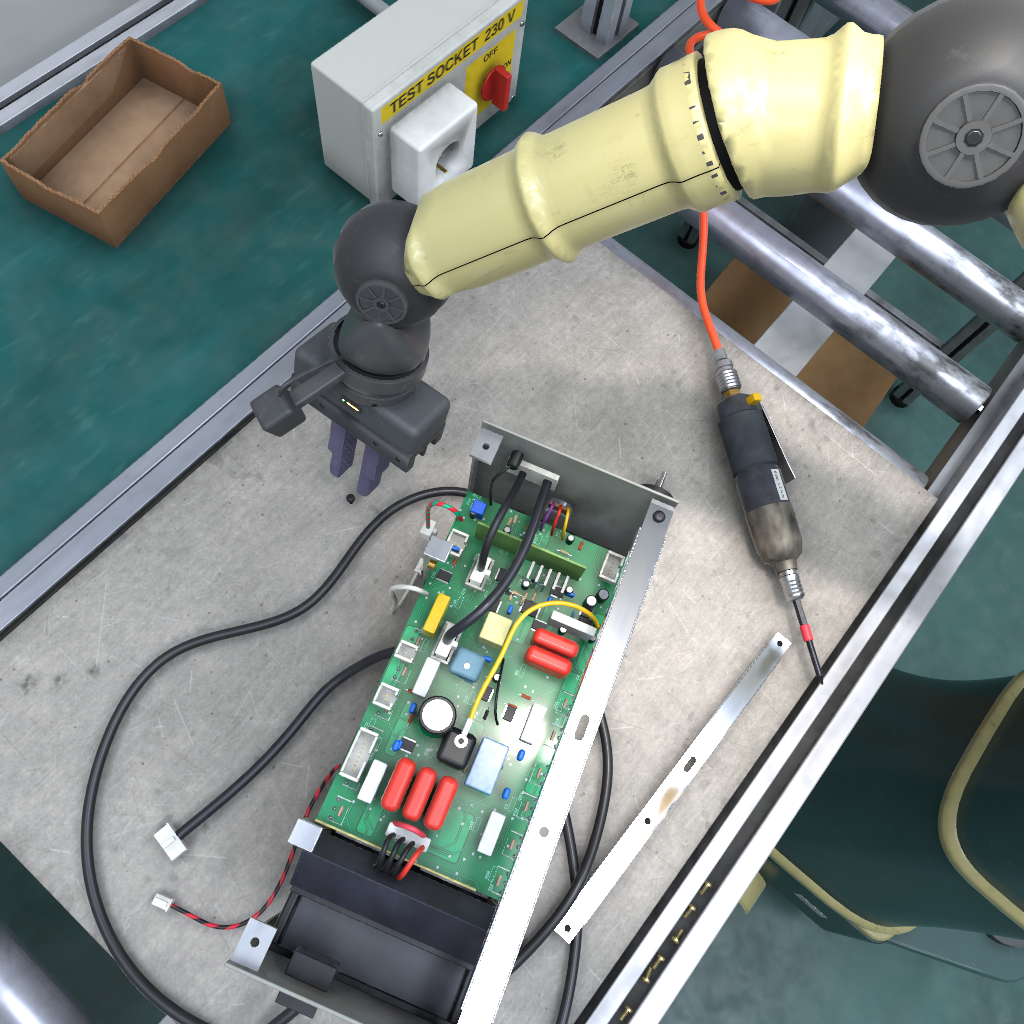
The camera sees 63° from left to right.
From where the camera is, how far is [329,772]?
65.2 cm

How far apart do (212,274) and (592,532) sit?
478 millimetres

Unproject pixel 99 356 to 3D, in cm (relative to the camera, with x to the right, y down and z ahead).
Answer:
(-38.0, -14.3, 77.5)

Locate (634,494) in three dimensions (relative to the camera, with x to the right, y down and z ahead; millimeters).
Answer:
(76, -11, 522)

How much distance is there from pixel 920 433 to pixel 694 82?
5.278 ft

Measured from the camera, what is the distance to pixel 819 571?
2.531 ft

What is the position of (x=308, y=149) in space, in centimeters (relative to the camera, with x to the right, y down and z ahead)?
(-21.4, -38.0, 88.2)

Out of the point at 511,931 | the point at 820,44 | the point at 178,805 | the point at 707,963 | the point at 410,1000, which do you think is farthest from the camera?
the point at 707,963

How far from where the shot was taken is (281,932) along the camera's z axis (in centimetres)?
47.3

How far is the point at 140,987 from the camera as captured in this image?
0.596 metres

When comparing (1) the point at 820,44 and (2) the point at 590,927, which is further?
(2) the point at 590,927

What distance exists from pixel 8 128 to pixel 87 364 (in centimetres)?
29.1

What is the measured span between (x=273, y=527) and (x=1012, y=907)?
0.828 metres

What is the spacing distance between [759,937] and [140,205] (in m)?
1.414

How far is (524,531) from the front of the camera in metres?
0.568

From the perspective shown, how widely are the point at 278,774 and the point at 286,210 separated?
549mm

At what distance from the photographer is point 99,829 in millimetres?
636

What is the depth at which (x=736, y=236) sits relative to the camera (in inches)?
36.58

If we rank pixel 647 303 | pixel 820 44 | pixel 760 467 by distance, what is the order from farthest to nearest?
pixel 647 303 > pixel 760 467 > pixel 820 44

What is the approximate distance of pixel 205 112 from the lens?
83.6cm

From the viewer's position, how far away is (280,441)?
2.492ft

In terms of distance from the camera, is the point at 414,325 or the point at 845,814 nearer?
the point at 414,325

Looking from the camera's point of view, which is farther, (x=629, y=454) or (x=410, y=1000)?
(x=629, y=454)
